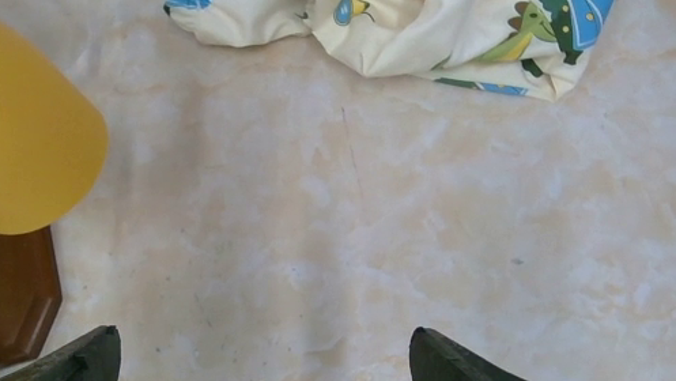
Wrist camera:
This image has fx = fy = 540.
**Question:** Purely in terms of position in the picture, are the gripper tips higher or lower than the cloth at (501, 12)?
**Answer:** In the picture, the gripper tips appear lower than the cloth at (501, 12).

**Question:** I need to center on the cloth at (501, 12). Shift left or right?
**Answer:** My answer: right.

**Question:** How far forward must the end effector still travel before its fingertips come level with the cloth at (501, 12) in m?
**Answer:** About 0.241 metres along the axis.

